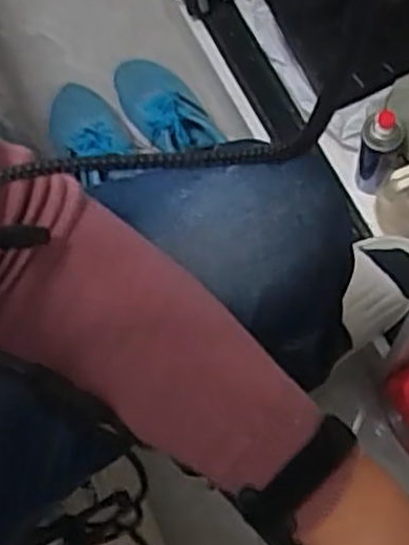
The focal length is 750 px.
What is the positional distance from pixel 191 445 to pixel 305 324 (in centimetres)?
15.0

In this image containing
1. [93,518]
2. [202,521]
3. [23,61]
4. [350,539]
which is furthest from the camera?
[23,61]

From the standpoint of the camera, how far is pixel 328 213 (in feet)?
1.592

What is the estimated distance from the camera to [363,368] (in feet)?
3.233

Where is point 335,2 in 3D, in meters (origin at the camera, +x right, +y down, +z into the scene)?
(0.183, -0.372, 1.050)

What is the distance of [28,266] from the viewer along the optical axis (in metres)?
0.378

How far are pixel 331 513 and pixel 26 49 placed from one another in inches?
46.16

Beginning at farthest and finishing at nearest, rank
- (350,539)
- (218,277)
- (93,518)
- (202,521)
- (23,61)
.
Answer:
(23,61) → (202,521) → (93,518) → (218,277) → (350,539)

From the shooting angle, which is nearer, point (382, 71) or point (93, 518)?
point (93, 518)

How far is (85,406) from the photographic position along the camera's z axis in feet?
1.279

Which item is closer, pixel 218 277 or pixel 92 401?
pixel 92 401

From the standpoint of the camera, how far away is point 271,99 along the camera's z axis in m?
1.078

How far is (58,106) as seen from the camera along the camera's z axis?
46.99 inches

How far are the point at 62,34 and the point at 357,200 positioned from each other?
0.637m

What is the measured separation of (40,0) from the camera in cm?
140.5

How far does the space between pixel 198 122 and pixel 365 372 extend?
44.6cm

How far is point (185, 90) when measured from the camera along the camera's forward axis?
116.8 centimetres

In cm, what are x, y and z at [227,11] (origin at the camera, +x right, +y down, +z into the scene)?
(3.8, -38.6, 115.0)

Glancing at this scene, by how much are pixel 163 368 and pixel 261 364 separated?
0.184ft

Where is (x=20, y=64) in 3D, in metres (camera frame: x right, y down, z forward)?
(-0.308, -0.353, 1.374)

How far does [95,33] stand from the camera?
133.6cm

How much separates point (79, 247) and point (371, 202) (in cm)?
68.6

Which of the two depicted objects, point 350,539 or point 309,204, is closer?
point 350,539
